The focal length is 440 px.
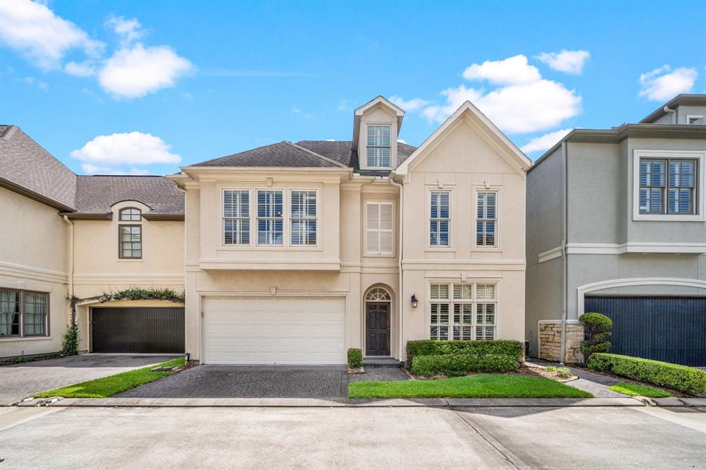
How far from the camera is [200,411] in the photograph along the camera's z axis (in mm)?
9227

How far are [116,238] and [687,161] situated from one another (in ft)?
68.3

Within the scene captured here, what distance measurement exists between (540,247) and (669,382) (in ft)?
21.4

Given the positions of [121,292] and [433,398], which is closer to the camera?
[433,398]

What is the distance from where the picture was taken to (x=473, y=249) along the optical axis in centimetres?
1438

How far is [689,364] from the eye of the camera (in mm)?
14328

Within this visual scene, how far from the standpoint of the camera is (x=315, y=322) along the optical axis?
14.7 metres

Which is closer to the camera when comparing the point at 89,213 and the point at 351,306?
the point at 351,306

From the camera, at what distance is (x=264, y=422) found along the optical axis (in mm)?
8469

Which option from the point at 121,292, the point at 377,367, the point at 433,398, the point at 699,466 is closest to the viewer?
the point at 699,466

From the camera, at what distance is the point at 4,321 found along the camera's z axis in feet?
48.9

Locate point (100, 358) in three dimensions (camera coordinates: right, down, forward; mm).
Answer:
(-9400, 4578, 16438)

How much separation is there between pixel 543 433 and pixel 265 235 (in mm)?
9433

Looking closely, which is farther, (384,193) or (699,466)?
(384,193)

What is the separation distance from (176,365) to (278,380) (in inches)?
162

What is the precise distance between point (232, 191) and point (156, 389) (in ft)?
20.2

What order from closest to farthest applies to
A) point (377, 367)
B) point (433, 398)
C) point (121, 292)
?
point (433, 398)
point (377, 367)
point (121, 292)

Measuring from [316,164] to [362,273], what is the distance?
3.93m

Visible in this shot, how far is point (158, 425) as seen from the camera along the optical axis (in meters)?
8.22

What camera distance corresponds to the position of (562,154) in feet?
49.0

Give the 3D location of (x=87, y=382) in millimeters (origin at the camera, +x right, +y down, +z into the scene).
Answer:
(-6909, 3836, 11516)

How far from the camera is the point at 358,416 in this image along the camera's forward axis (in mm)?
8844

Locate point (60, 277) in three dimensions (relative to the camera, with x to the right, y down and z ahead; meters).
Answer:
(-11.45, 1.66, 17.28)
